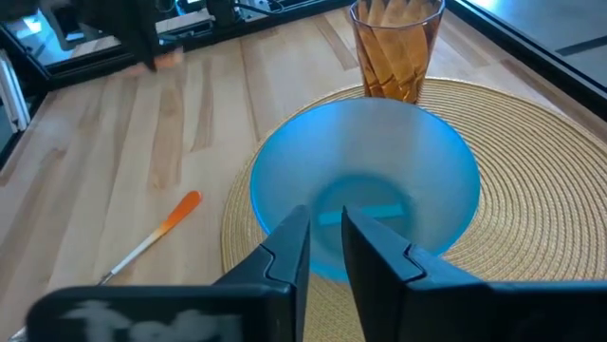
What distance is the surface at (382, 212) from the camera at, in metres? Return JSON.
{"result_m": 0.289}
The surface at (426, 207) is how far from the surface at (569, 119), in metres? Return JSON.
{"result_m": 0.192}
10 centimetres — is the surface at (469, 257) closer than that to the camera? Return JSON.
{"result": false}
